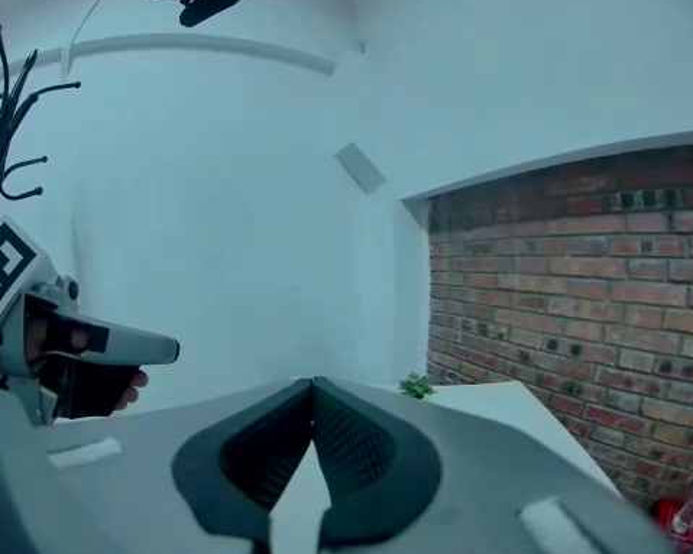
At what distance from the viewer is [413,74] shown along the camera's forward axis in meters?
0.697

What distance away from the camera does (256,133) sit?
0.713 m

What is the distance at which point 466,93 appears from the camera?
1.821 feet

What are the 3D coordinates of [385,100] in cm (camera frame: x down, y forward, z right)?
(-80.7, 84.5, 20.5)

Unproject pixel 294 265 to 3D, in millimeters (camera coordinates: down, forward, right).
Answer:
(-44, 815, -198)

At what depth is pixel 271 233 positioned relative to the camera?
766 millimetres

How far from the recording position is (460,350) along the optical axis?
84.1 centimetres

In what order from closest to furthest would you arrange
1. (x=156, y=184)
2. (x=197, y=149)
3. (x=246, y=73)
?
(x=156, y=184), (x=197, y=149), (x=246, y=73)

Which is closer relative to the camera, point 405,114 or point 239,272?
point 239,272

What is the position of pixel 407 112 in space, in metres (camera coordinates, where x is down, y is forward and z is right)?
(-0.669, 0.766, 0.269)

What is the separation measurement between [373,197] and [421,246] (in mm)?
303

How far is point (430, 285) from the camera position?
0.973 m

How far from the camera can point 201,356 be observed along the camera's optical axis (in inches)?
25.31

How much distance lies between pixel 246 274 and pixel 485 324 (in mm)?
891

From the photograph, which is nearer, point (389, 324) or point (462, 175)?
point (462, 175)

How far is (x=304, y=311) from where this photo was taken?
838mm

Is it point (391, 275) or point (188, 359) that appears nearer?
point (188, 359)

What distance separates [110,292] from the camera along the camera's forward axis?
1.557ft

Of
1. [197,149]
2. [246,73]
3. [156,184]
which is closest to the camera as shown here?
[156,184]

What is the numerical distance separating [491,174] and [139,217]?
1.137 meters

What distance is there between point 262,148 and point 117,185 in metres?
0.553

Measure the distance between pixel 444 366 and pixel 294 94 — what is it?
137.0 centimetres

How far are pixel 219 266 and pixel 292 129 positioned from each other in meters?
0.640
